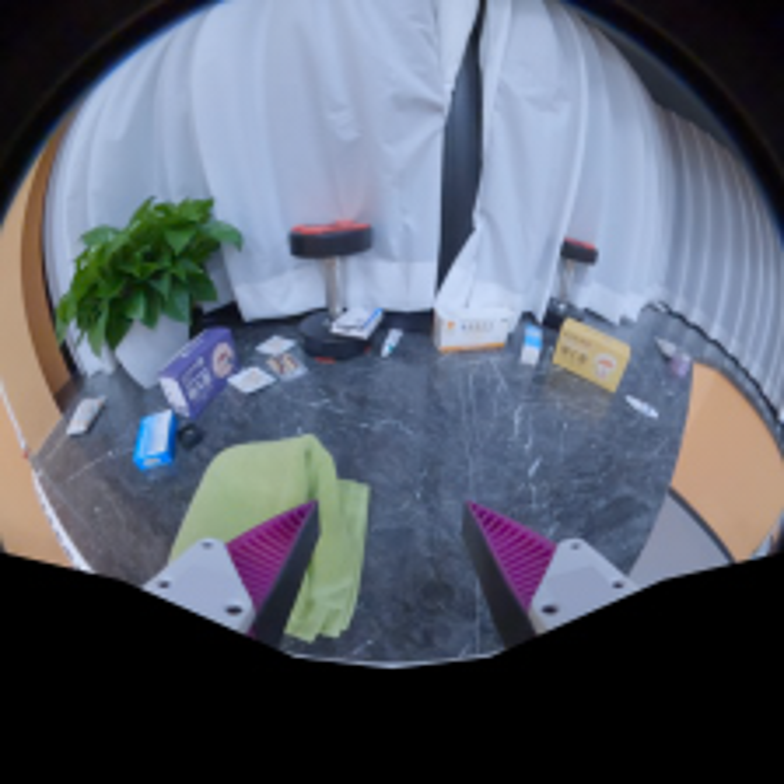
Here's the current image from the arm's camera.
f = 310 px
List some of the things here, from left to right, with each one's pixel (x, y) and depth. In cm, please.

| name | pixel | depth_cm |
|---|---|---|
| blue box | [155, 439] | 38.6 |
| small black object | [190, 435] | 42.0 |
| purple box | [201, 372] | 47.3 |
| green towel | [243, 488] | 30.2 |
| white packet | [250, 379] | 55.4 |
| small black object | [323, 344] | 58.8 |
| black red round stool | [323, 243] | 47.7 |
| white orange box | [488, 327] | 64.8 |
| small blue white box | [533, 337] | 64.0 |
| yellow box | [586, 351] | 56.3 |

